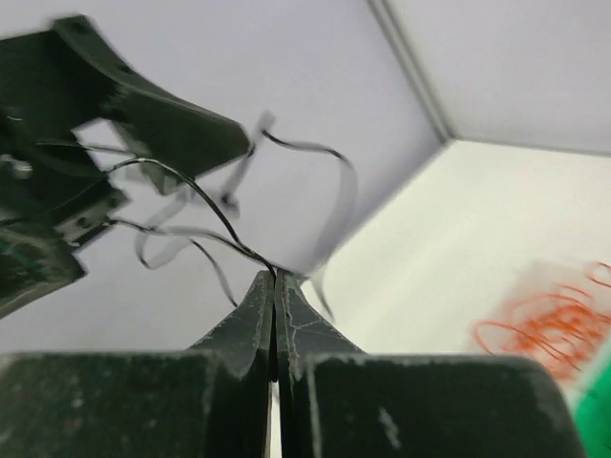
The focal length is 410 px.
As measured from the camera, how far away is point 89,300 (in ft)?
2.287

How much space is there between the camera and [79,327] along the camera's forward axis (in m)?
0.704

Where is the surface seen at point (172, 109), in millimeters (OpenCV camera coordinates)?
(-59, -53, 180)

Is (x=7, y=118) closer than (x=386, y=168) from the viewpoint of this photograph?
Yes

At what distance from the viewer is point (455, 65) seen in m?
0.741

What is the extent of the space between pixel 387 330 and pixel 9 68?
544 millimetres

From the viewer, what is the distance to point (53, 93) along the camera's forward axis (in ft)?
0.621

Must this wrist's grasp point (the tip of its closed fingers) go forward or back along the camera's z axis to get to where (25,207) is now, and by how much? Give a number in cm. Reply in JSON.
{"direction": "forward", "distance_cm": 2.7}

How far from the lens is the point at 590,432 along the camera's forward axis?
0.342 metres

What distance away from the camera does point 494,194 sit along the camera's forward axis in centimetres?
68.8

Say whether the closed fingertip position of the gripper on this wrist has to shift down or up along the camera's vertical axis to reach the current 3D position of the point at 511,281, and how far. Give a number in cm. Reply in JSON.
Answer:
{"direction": "down", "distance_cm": 5.0}

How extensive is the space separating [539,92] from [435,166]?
228 millimetres

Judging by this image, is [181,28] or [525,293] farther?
[181,28]

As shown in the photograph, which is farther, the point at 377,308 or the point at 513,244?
the point at 377,308

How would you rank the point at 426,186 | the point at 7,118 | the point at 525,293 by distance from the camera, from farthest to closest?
the point at 426,186 > the point at 525,293 > the point at 7,118

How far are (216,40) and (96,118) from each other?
52.6cm

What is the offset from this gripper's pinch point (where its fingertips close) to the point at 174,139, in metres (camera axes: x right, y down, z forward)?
(-0.050, -0.059, 0.040)

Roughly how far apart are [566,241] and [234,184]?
515mm

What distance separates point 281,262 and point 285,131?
10.26 inches

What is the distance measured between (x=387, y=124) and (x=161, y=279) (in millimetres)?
535

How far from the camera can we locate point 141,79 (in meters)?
0.190

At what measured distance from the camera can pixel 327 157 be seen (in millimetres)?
813

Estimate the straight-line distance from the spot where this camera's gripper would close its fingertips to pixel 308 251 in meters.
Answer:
0.708

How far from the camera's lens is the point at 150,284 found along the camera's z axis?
73.7 centimetres

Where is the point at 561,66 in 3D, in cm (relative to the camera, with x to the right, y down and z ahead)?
(35.3, -22.5, 59.0)

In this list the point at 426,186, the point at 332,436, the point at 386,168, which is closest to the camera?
the point at 332,436

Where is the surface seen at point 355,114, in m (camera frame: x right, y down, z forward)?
(0.096, -0.224, 0.810)
